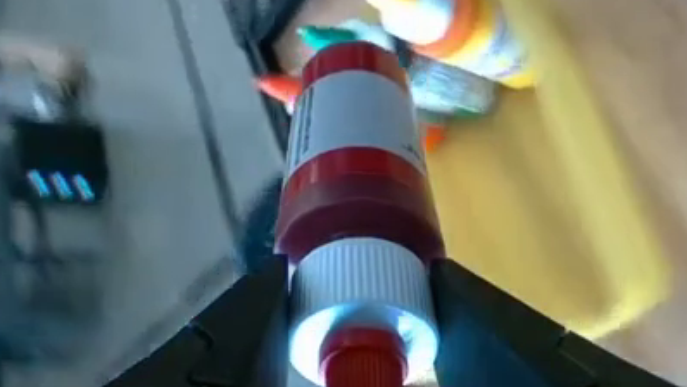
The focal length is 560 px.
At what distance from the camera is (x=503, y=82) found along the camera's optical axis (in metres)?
0.283

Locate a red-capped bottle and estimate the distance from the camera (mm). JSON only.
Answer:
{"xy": [358, 211], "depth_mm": 108}

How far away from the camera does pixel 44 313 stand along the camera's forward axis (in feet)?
9.968

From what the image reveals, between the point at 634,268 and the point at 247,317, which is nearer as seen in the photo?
the point at 247,317

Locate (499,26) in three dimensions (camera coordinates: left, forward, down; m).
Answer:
(-0.066, 0.240, -0.071)

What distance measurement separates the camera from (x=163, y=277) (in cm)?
256.1

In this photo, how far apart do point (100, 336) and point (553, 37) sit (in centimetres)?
329.6

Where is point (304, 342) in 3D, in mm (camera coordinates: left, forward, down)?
(7, 97, 26)

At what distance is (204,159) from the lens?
2362mm

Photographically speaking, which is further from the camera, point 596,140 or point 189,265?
point 189,265

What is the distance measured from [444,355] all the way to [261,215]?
1.051 ft

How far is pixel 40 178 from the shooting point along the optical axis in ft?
9.889

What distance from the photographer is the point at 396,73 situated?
0.497 feet

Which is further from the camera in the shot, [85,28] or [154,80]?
[85,28]

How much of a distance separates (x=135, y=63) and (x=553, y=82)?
314.3 cm

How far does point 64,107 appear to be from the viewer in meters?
3.881

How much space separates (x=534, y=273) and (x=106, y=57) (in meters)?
3.652

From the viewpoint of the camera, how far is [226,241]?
7.072ft
